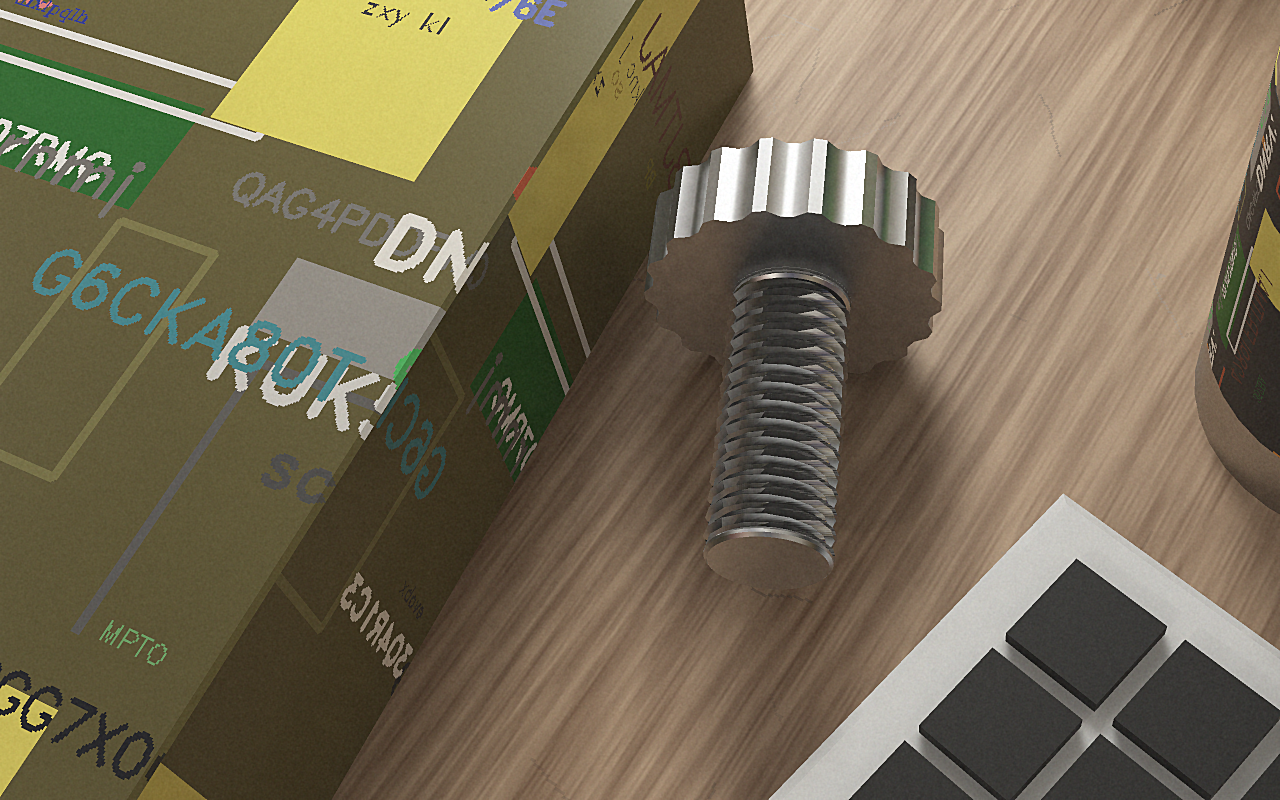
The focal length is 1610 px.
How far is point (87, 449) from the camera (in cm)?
23.2
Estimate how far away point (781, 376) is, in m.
0.24
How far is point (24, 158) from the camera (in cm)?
26.4
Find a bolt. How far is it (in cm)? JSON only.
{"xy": [792, 319], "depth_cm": 24.9}
